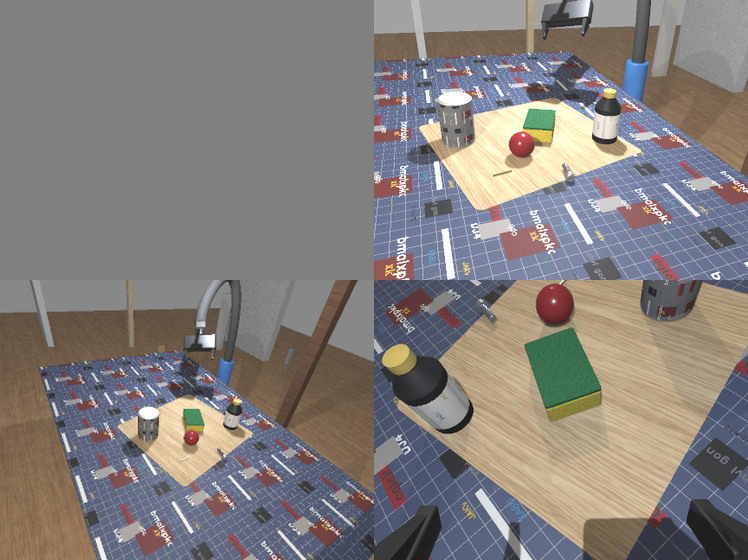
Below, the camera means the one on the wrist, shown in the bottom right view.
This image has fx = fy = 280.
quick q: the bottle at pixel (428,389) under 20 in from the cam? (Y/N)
Y
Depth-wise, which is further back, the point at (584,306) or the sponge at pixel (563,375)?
It's the point at (584,306).
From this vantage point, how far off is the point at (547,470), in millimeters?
332 mm from the camera.
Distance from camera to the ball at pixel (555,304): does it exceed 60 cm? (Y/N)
N
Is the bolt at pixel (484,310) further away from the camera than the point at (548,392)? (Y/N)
Y
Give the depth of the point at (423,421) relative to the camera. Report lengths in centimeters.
It's about 39.0 cm away.
